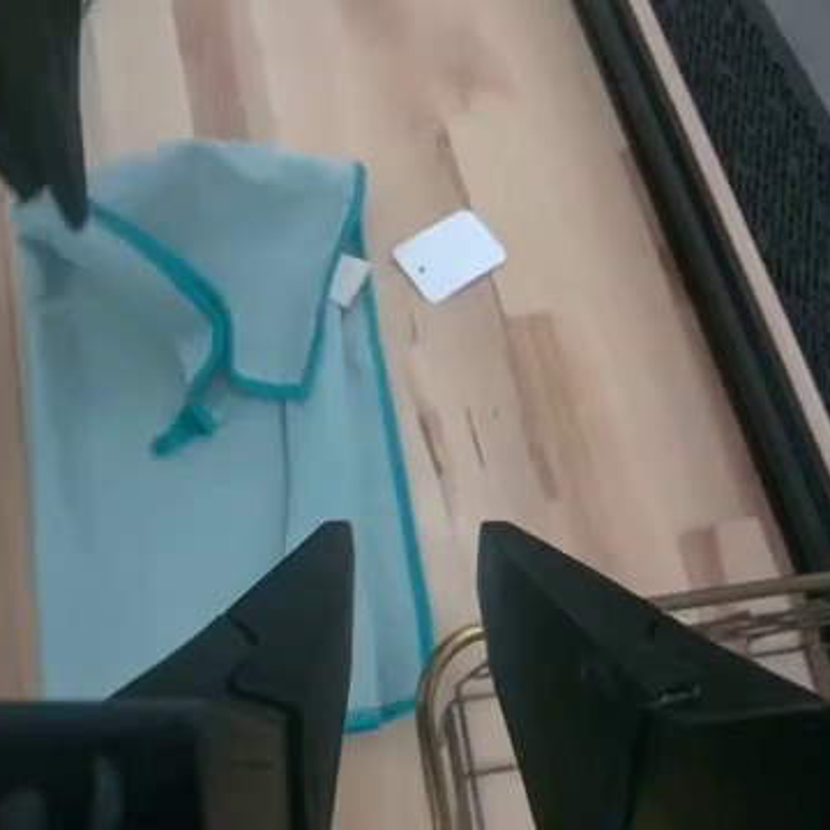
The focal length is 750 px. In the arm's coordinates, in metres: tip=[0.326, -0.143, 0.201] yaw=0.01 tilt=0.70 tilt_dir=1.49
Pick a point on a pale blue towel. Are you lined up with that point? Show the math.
Pale blue towel: pixel (229, 464)
Where the gripper would land, going straight down: (334, 635)
Offset right in the picture ≈ -0.046 m
Offset up in the picture ≈ 0.073 m
Picture right, in the arm's axes = (cos(yaw), sin(yaw)) = (cos(0.01), sin(0.01)) = (1.000, 0.010)
Picture up, in the arm's axes = (-sin(yaw), cos(yaw)) = (-0.010, 1.000)
Move = offset right · picture right + offset up · picture up = -0.046 · (1.000, 0.010) + 0.073 · (-0.010, 1.000) = (-0.047, 0.073) m
New position = tip + move = (0.326, -0.143) + (-0.047, 0.073) = (0.279, -0.070) m
Length of the move = √((-0.047)² + 0.073²) = 0.087 m
Lined up (within 0.02 m)? 0.087 ≥ 0.02, so no
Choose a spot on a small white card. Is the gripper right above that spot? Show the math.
Small white card: pixel (450, 257)
Where the gripper would land, going straight down: (334, 635)
Offset right in the picture ≈ 0.057 m
Offset up in the picture ≈ 0.180 m
Picture right, in the arm's axes = (cos(yaw), sin(yaw)) = (cos(0.01), sin(0.01)) = (1.000, 0.010)
Picture up, in the arm's axes = (-sin(yaw), cos(yaw)) = (-0.010, 1.000)
Move = offset right · picture right + offset up · picture up = 0.057 · (1.000, 0.010) + 0.180 · (-0.010, 1.000) = (0.055, 0.181) m
New position = tip + move = (0.326, -0.143) + (0.055, 0.181) = (0.381, 0.038) m
Length of the move = √(0.055² + 0.181²) = 0.189 m
Lined up (within 0.02 m)? 0.189 ≥ 0.02, so no
